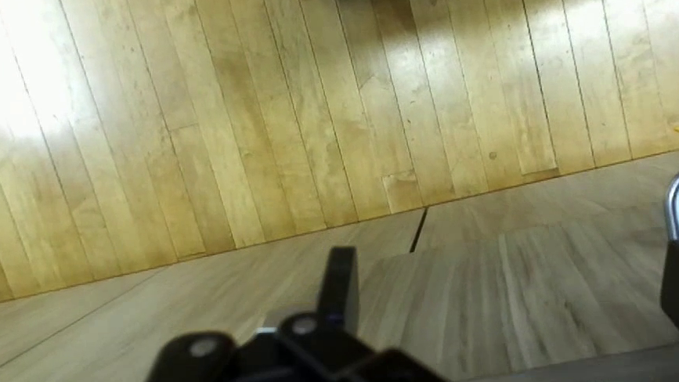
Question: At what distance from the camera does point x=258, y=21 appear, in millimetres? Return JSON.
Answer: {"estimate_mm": 971}

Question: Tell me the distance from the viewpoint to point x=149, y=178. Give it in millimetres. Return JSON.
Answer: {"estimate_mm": 1066}

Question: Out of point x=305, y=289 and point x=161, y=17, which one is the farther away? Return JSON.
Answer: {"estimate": "point x=161, y=17"}

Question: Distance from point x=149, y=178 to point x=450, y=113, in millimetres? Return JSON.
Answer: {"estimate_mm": 547}

